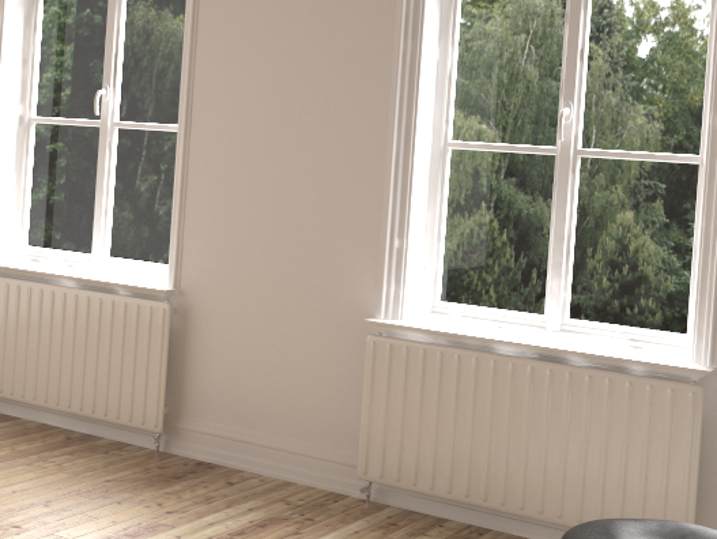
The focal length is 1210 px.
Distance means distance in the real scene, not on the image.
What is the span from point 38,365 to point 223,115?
141cm

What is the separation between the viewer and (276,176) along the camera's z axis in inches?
184

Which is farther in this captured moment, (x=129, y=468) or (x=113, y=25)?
(x=113, y=25)

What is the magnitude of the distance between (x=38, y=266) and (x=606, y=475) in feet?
9.00

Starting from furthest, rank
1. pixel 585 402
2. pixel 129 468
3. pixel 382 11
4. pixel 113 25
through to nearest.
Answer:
pixel 113 25, pixel 129 468, pixel 382 11, pixel 585 402

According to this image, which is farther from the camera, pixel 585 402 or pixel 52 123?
pixel 52 123

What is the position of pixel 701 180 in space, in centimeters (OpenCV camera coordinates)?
(115, -30, 405)

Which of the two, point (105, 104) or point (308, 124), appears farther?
point (105, 104)

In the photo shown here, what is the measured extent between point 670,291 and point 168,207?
2205 millimetres

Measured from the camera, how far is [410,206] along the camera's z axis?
14.5 ft

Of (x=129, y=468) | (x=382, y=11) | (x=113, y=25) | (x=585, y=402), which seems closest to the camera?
(x=585, y=402)

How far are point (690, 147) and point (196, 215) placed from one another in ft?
6.45

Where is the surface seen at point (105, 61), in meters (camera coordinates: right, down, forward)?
(-1.13, -0.93, 5.33)

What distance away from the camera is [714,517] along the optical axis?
12.8ft

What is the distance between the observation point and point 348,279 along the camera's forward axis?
4.54 m

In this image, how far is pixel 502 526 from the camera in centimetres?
425

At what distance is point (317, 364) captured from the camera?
4.63m

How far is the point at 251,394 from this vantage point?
189 inches

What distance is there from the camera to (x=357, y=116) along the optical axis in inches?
177

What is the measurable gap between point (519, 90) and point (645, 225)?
67cm

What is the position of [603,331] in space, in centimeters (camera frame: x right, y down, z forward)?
(85, 21, 425)

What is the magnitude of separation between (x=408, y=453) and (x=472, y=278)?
0.69 m

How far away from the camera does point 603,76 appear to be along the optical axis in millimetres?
4219
